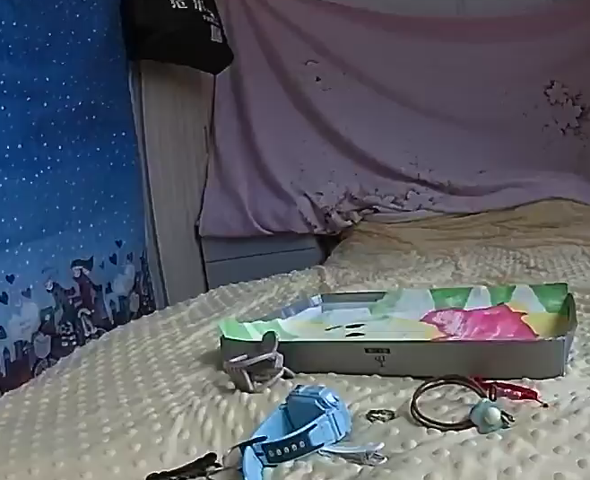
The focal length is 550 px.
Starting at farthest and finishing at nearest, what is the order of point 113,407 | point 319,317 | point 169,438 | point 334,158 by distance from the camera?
1. point 334,158
2. point 319,317
3. point 113,407
4. point 169,438

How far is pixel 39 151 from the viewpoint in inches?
47.58

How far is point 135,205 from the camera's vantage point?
1520 millimetres

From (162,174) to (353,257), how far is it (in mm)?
754

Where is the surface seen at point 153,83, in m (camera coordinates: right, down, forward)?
(-0.481, -0.524, 1.739)

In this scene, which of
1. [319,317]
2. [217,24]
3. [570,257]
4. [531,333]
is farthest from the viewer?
[217,24]

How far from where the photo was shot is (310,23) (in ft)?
6.866

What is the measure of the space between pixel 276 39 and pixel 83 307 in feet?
4.281

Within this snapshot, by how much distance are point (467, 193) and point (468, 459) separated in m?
1.414

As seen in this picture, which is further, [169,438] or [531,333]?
[531,333]

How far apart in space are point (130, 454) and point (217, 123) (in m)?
1.721

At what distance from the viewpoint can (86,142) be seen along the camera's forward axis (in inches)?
53.59

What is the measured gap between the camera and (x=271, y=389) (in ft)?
1.553

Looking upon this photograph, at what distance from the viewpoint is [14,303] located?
109.0 cm

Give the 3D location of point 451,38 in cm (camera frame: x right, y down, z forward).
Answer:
(53.1, -78.2, 193.4)

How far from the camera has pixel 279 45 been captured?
208.5 cm

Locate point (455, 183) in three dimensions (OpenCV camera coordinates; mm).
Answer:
(485, -184, 1655)

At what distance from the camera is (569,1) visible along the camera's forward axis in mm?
1777

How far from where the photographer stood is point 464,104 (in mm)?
1888

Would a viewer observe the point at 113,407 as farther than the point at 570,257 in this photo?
No

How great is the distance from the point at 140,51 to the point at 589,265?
1.365 m

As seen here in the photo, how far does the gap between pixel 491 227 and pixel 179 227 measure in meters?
0.993

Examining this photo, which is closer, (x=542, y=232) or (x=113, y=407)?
(x=113, y=407)
